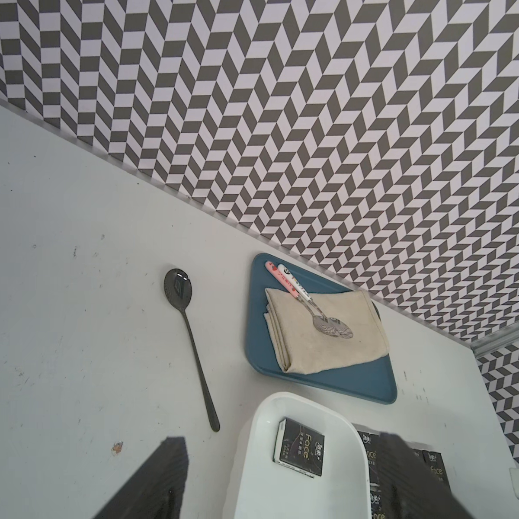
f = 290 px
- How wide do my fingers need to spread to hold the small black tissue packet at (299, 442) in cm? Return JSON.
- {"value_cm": 6.6}
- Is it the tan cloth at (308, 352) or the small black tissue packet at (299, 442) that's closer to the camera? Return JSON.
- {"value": "small black tissue packet"}
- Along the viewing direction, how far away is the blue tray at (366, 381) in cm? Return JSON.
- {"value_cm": 52.4}
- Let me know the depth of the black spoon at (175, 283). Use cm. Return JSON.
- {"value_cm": 42.0}
